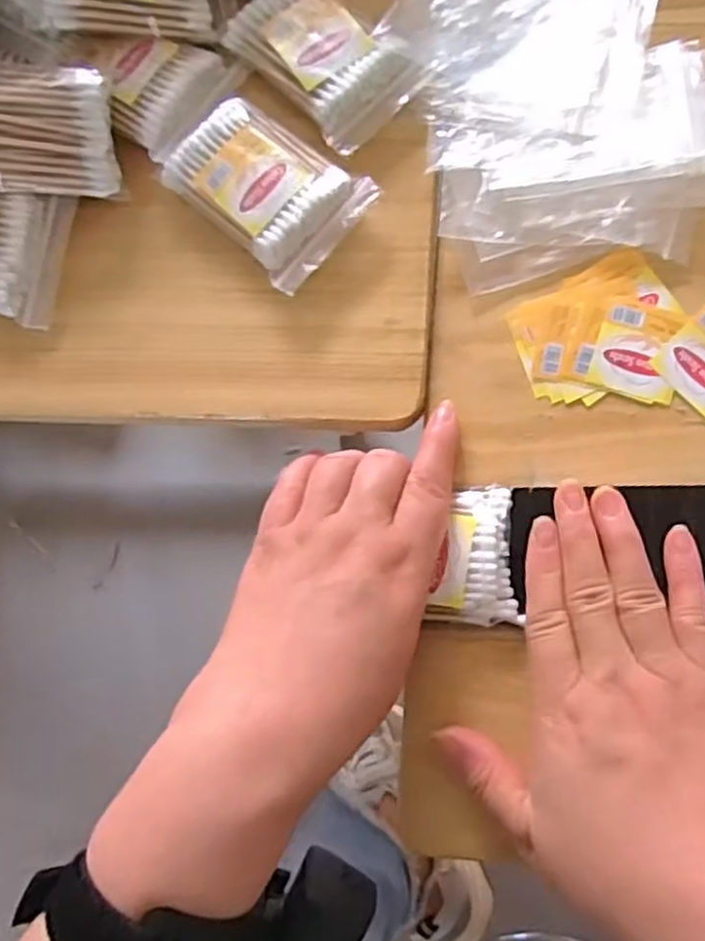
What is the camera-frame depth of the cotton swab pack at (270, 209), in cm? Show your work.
Edge pixels: (200, 122), (335, 249)
Physical size parallel to the image plane ~ 8.7 cm
Size in the image = sqrt((335 - 200)**2 + (249 - 122)**2) = 185 px
Focal length ~ 750 px
Depth = focal length * physical size / size in the image = 750 * 8.7 / 185 = 35.3 cm
